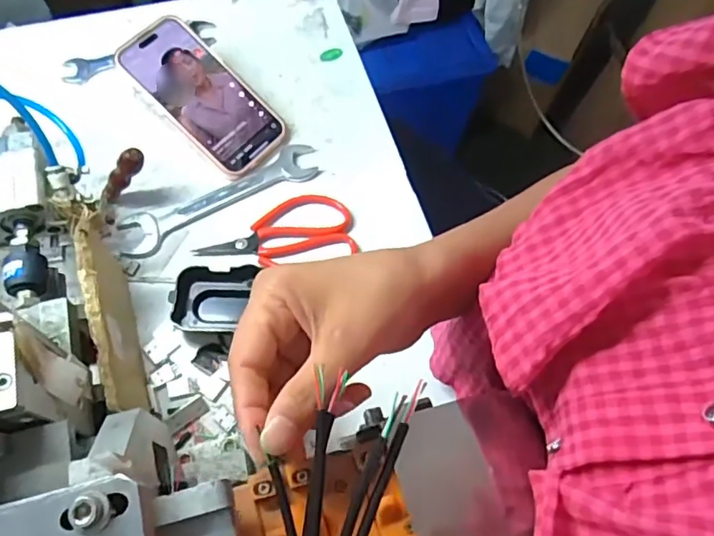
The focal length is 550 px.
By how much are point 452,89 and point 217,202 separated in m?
0.73

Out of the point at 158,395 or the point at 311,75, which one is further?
the point at 311,75

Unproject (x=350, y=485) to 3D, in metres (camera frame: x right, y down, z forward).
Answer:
(-0.003, 0.102, 0.260)

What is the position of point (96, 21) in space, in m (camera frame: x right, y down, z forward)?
(-0.264, -0.250, 0.541)

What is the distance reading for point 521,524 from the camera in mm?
258

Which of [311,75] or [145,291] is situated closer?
[145,291]

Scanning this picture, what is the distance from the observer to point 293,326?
248 millimetres

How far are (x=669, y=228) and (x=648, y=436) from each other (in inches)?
2.95

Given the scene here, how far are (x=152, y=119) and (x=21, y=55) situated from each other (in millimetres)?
178

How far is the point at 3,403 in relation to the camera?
8.19 inches

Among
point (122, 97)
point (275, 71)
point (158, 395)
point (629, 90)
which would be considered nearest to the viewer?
point (629, 90)

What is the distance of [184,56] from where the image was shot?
0.47m

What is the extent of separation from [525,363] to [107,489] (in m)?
0.17

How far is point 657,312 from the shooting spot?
221 millimetres

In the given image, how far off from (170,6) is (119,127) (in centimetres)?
17.1

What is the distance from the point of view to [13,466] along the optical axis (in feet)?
0.73

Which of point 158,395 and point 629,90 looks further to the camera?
point 158,395

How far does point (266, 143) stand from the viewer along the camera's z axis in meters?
0.48

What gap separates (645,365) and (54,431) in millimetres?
244

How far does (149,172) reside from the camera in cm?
46.6

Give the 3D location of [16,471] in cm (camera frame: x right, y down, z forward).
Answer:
(-14.3, 8.6, 22.1)

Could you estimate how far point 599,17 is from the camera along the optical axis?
105.3 cm

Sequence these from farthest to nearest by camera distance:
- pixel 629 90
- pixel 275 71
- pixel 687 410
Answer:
1. pixel 275 71
2. pixel 629 90
3. pixel 687 410
